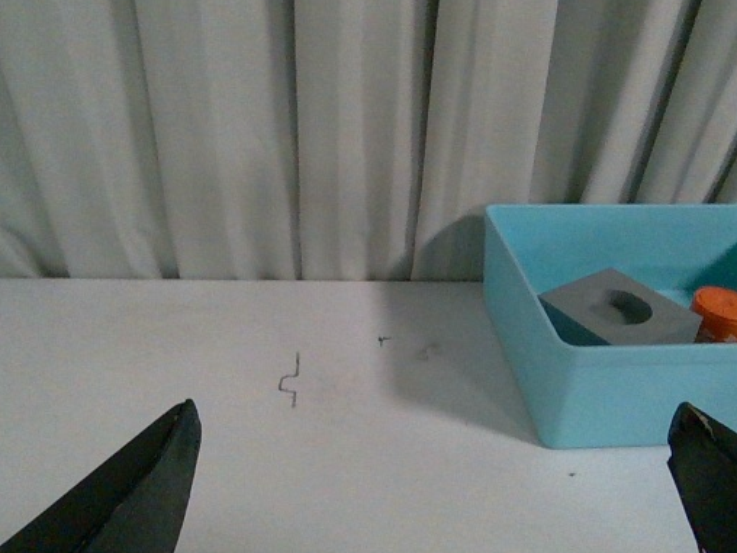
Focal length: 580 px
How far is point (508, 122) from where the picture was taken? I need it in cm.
It's about 53.3cm away.
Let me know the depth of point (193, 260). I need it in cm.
Somewhere near 62.6cm.
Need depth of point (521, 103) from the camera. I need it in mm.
The depth is 525mm.
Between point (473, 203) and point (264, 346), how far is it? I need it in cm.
Just about 24.8cm.
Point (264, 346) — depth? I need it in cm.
54.0cm from the camera.
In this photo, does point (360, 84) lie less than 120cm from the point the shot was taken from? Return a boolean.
True
